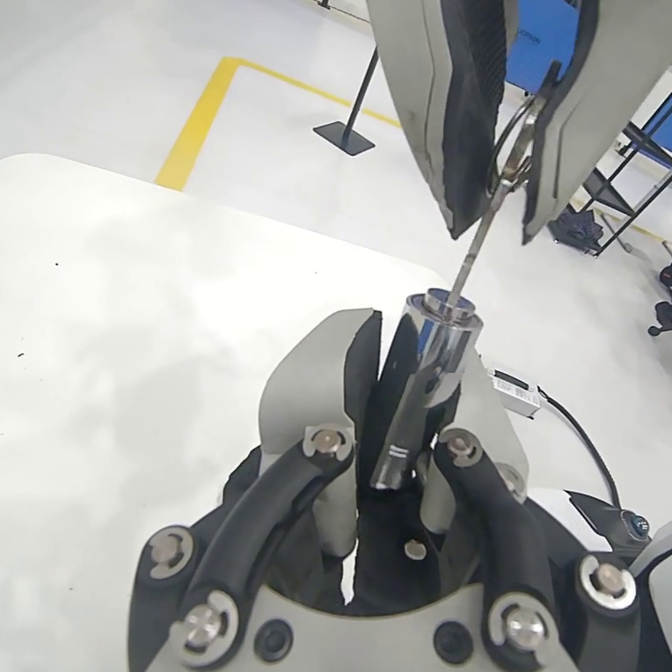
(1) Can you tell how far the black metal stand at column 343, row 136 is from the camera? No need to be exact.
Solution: The distance from the camera to the black metal stand at column 343, row 136 is 2419 millimeters.
